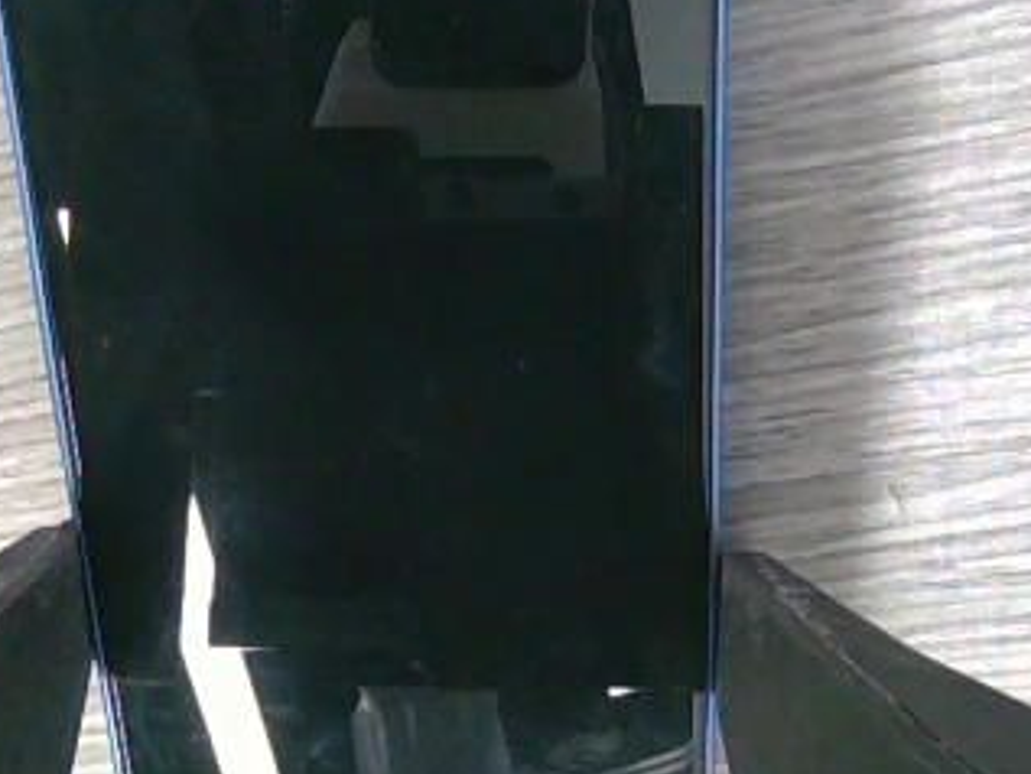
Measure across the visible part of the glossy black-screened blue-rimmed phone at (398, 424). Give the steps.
Real span ≈ 6.9 cm
Opposite edges: (67, 441), (717, 409)
Apparent span = √((717 − 67)² + (441 − 409)²) = 651 px
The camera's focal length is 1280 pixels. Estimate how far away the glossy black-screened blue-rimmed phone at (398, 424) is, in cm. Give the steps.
Depth = focal length × real span / apparent span = 1280 × 6.9 / 651 = 13.6 cm
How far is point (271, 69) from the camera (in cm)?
12.4
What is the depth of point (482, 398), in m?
0.134
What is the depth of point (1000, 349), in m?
0.136
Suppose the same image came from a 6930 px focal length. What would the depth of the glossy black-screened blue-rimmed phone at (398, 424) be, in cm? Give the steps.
Depth = focal length × real span / apparent span = 6930 × 6.9 / 651 = 73.5 cm
